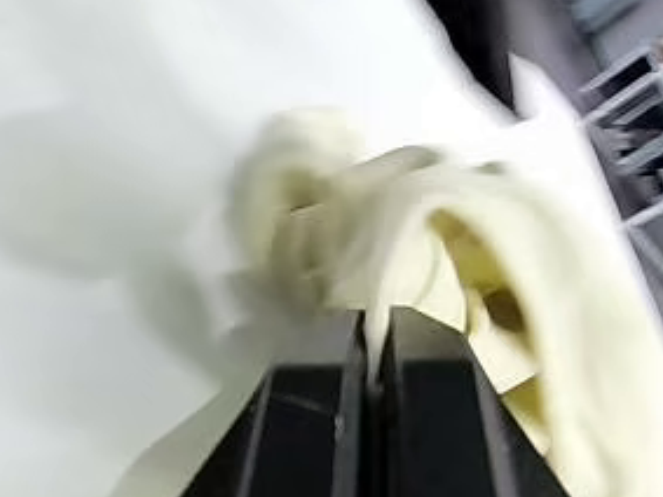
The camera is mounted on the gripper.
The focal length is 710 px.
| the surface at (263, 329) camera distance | 21.9 centimeters |
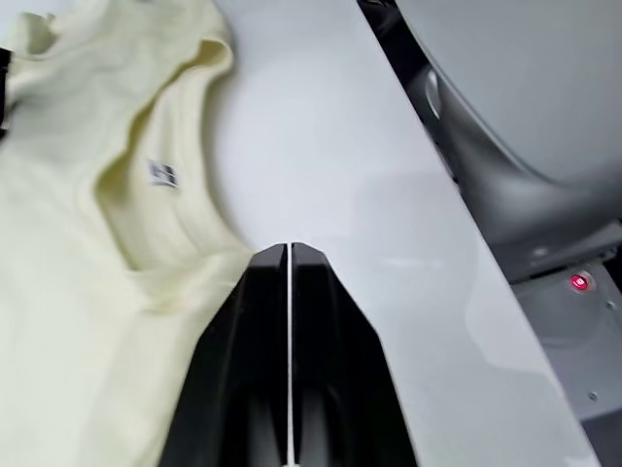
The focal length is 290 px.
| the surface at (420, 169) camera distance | 15.8 centimeters |
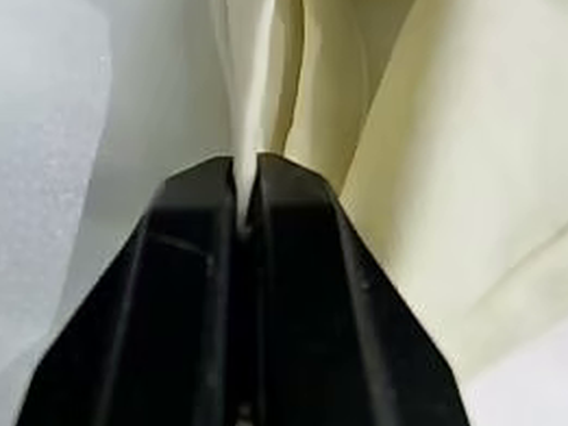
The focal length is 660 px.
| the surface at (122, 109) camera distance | 12.1 centimeters |
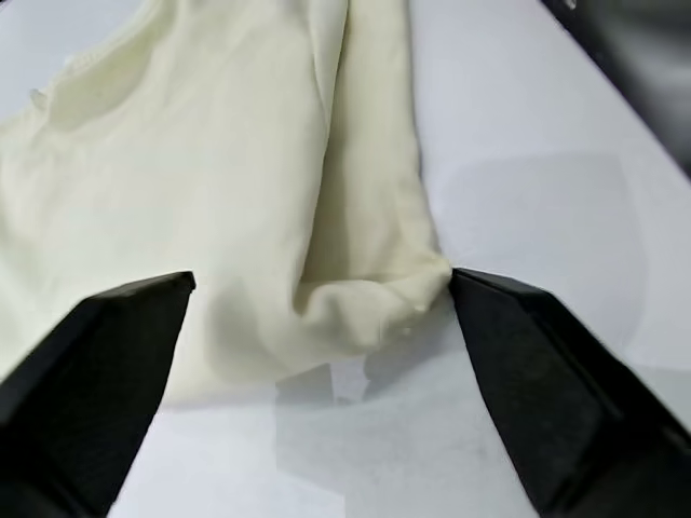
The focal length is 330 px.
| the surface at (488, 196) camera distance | 10.8 centimeters |
